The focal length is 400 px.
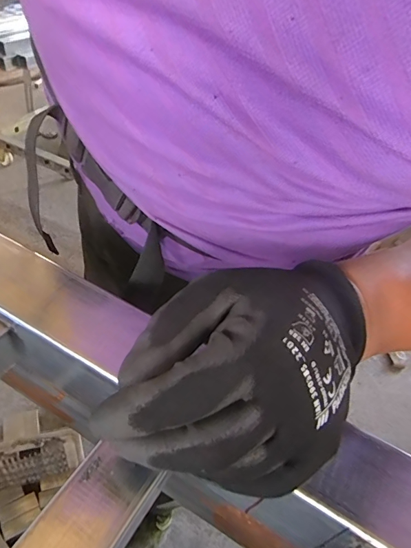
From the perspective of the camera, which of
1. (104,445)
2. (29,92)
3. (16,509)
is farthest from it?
(29,92)

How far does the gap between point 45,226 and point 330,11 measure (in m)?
1.583

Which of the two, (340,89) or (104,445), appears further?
(104,445)

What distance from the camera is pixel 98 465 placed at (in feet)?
0.648

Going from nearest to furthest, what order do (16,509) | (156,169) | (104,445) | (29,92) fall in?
(104,445), (156,169), (16,509), (29,92)

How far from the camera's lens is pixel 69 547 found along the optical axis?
0.166 meters

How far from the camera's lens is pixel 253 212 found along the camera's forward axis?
0.255 m

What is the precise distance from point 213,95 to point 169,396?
135mm

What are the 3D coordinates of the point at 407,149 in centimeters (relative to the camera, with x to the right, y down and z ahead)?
(7.3, -4.4, 16.9)

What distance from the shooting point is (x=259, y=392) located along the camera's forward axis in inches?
6.42

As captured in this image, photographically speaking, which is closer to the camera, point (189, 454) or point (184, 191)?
point (189, 454)

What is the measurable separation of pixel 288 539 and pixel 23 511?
0.881 metres

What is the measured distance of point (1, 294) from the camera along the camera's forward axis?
0.730m

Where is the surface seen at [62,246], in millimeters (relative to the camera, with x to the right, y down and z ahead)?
(-569, -103, 1547)

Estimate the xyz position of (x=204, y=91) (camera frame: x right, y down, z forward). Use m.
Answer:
(-0.002, -0.079, 0.196)

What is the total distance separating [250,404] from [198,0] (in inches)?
6.37

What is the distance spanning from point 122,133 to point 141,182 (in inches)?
1.21

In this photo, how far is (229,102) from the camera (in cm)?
19.6

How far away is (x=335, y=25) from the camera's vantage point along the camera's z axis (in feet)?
0.532

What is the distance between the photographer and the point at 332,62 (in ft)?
0.543

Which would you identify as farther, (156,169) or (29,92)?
(29,92)

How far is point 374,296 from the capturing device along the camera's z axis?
0.251 meters

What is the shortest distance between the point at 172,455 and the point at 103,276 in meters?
0.486
